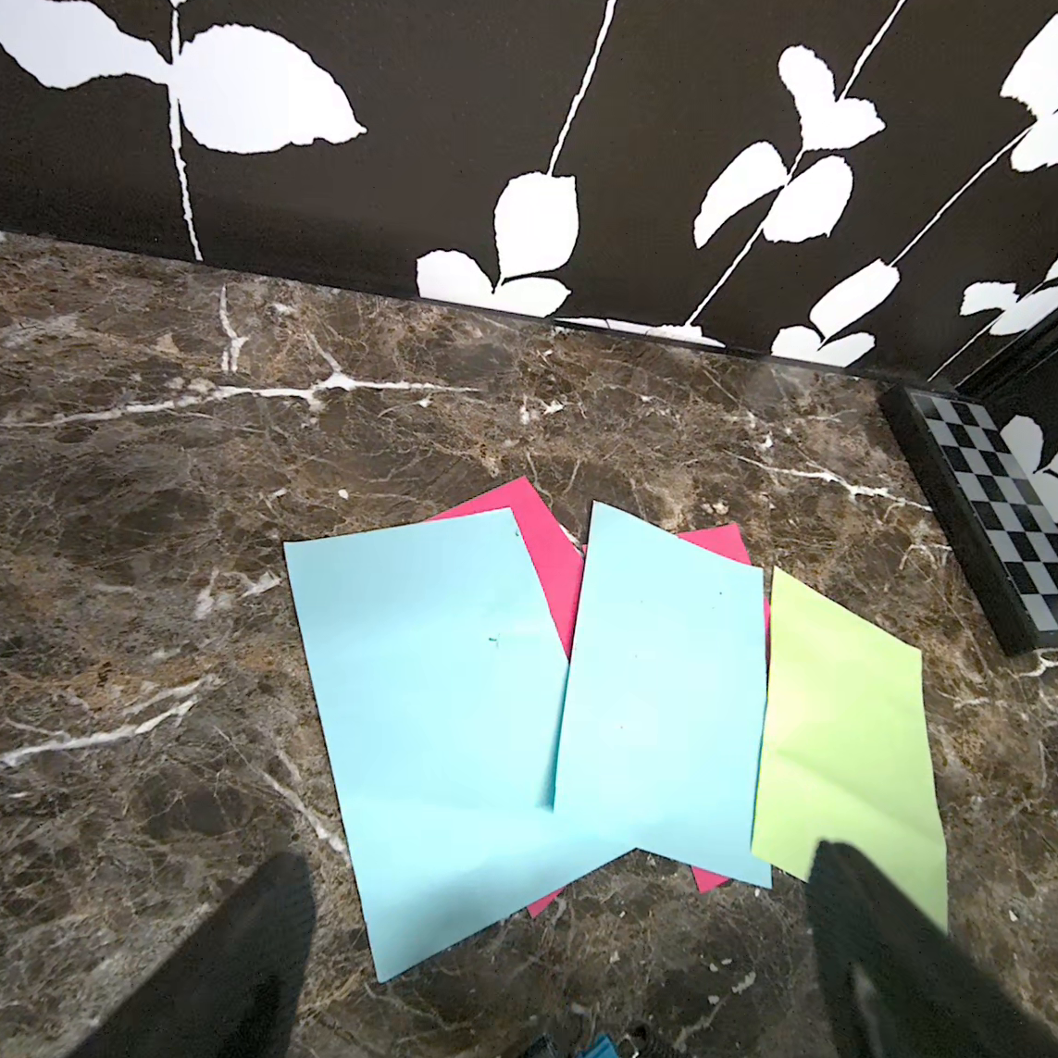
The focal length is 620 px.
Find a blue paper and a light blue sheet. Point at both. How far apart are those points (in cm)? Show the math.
Blue paper: at (665, 707), depth: about 40.5 cm
Light blue sheet: at (424, 615), depth: about 37.3 cm
Gap across the image: about 16.2 cm
Depth gap = 40.5 - 37.3 = 3.2 cm
Total distance = sqrt(gap across the image^2 + depth gap^2) = sqrt(16.2^2 + 3.2^2) = 16.5 cm
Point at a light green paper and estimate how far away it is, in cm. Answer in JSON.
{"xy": [843, 746], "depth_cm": 44.6}
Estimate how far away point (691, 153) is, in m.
0.48
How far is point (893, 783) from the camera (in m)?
0.45
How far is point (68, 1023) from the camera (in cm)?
23.8
